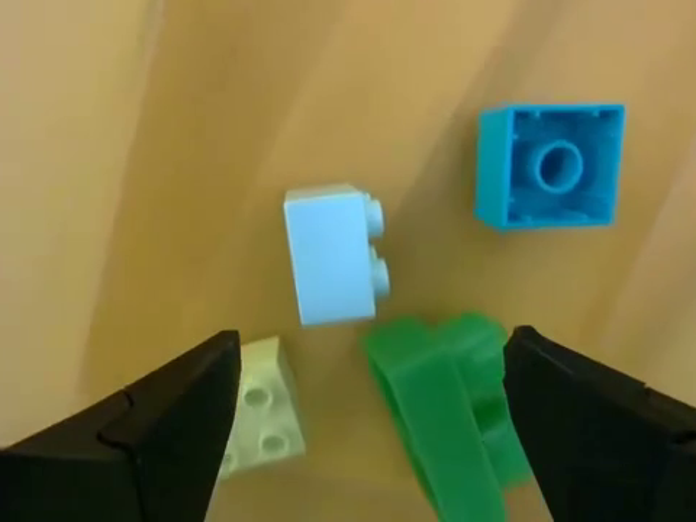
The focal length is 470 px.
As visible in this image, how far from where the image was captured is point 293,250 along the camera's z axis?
11.6cm

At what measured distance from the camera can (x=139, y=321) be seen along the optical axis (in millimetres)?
152

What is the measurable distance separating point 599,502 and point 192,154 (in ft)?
0.428

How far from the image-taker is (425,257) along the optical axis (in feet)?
0.512

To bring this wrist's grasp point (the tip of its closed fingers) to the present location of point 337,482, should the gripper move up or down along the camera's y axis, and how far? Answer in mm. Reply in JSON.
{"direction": "down", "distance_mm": 62}

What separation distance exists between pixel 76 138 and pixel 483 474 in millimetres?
157

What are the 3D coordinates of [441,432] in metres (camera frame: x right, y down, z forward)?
(0.026, 0.049, 0.134)

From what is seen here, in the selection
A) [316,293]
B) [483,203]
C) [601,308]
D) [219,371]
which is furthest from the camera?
[601,308]

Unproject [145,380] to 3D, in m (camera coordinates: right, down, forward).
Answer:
(-0.034, 0.020, 0.077)

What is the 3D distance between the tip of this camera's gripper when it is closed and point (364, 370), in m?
0.056

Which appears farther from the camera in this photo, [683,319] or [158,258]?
[683,319]

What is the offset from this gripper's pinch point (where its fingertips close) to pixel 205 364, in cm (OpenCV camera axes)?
(-3.1, -0.1, -2.7)

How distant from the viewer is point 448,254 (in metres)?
0.157

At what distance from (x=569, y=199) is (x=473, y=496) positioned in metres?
0.091

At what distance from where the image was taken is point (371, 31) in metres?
0.139

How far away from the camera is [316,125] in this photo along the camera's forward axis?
143 mm

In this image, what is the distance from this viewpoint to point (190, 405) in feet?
0.246

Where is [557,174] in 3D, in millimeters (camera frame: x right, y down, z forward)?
(57, -24, 131)

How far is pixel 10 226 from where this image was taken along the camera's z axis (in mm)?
141

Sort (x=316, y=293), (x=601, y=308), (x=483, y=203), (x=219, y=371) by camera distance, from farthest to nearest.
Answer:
(x=601, y=308), (x=483, y=203), (x=316, y=293), (x=219, y=371)

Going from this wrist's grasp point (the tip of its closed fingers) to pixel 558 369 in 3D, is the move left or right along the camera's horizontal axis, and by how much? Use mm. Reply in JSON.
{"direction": "right", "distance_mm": 32}

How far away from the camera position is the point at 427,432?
13.4 cm

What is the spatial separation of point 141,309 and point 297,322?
0.169ft

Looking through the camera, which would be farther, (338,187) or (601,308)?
(601,308)

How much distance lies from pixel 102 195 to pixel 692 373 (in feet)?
0.700

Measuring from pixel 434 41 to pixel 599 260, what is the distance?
0.091 m
